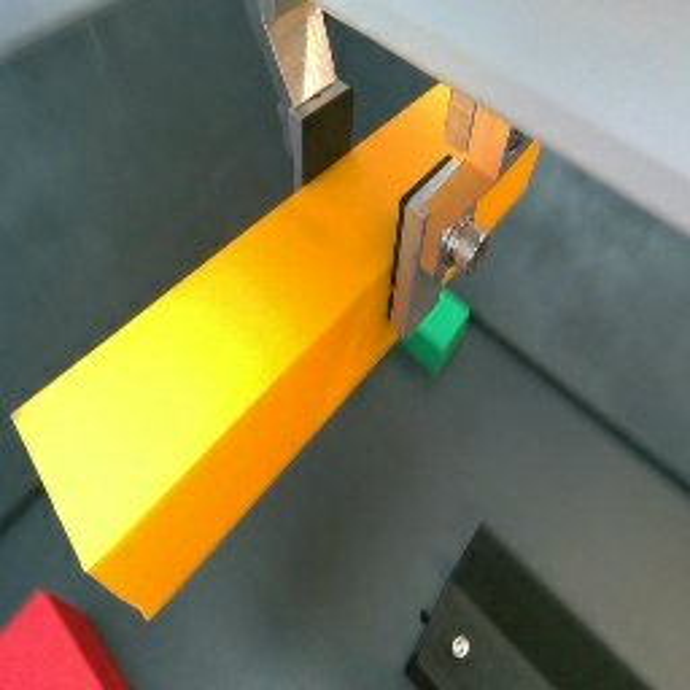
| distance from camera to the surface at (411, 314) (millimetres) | 145 |
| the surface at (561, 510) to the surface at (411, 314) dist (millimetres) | 266 |
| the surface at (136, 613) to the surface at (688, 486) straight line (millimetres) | 435 |
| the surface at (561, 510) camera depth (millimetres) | 334 |
